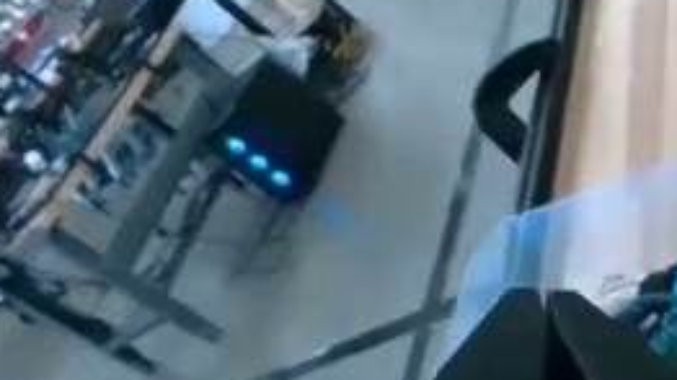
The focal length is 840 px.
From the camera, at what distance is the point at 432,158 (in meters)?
3.051

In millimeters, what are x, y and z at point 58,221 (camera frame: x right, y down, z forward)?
(-1069, 121, 3499)

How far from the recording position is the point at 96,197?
371.6 cm

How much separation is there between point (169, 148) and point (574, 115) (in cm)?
327.3

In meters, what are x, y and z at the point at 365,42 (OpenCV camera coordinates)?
(0.168, -0.816, 4.680)

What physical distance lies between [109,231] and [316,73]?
143.5 cm

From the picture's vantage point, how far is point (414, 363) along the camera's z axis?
7.555 feet

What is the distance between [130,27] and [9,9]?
1018 mm

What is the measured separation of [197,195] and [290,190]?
481 millimetres

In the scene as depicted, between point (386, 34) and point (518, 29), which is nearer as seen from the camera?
point (518, 29)

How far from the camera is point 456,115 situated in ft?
10.314

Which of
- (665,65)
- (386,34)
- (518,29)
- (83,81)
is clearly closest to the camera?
(665,65)

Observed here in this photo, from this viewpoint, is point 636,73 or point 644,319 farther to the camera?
point 636,73

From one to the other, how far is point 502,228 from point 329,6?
4.292 meters

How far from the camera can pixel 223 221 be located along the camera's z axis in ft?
13.160

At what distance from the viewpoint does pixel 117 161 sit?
151.06 inches

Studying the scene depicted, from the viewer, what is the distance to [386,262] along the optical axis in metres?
2.849

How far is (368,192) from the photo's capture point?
3.357 m

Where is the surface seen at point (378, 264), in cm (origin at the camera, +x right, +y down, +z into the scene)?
(14.7, 25.5, 287.3)

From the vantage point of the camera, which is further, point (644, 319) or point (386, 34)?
point (386, 34)

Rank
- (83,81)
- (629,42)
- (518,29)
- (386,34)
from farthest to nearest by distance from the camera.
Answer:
(386,34), (83,81), (518,29), (629,42)

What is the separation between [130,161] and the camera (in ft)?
12.678

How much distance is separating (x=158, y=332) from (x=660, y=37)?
3891mm
